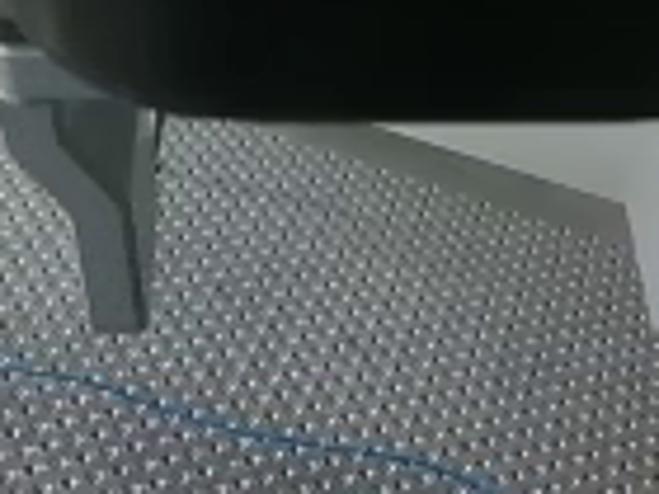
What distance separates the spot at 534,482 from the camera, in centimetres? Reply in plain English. From the viewpoint of this photo, the spot at 534,482 is 80.1 cm away.
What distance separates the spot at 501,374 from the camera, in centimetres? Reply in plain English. From the viewpoint of this photo, the spot at 501,374 is 87.6 cm away.
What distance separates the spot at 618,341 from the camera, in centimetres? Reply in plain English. From the viewpoint of this photo, the spot at 618,341 is 93.5 cm away.
